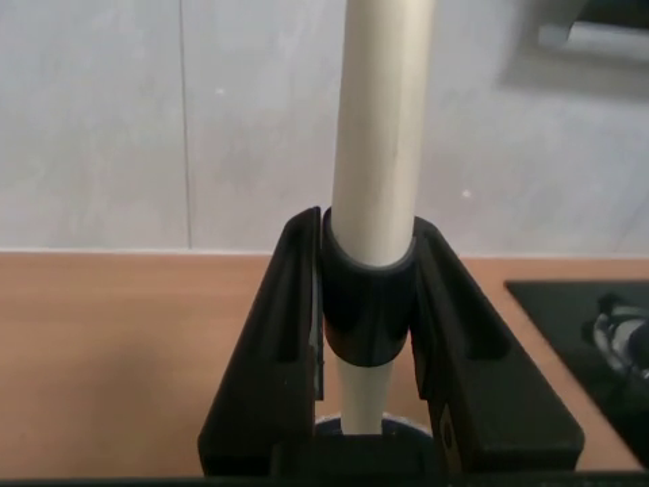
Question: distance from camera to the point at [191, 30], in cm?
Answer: 52.2

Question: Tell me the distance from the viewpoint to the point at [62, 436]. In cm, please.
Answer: 40.2

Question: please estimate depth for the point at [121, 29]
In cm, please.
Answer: 51.5

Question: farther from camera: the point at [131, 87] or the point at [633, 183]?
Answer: point at [633, 183]

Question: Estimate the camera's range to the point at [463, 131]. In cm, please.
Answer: 61.9

